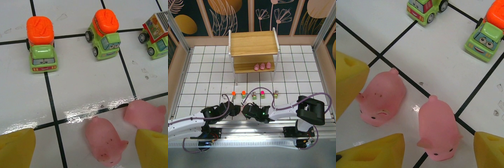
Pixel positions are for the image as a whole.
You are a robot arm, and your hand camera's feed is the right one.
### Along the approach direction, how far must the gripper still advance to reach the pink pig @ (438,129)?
~0.010 meters

